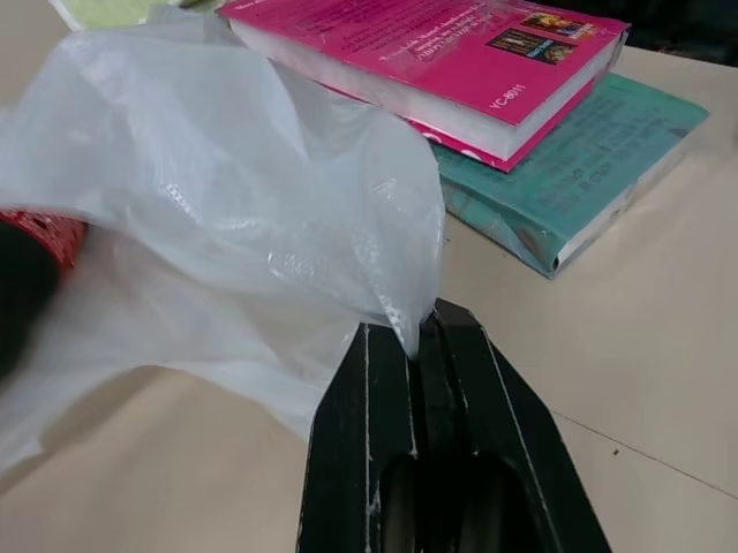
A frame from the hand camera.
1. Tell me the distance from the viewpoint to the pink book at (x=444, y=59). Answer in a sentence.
The z-distance from the camera to the pink book at (x=444, y=59) is 268 millimeters.
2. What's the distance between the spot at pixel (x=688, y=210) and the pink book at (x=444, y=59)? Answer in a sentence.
As the crow flies, the spot at pixel (x=688, y=210) to the pink book at (x=444, y=59) is 164 millimeters.
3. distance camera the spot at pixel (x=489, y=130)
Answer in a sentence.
From the lens, the spot at pixel (x=489, y=130) is about 232 millimeters away.
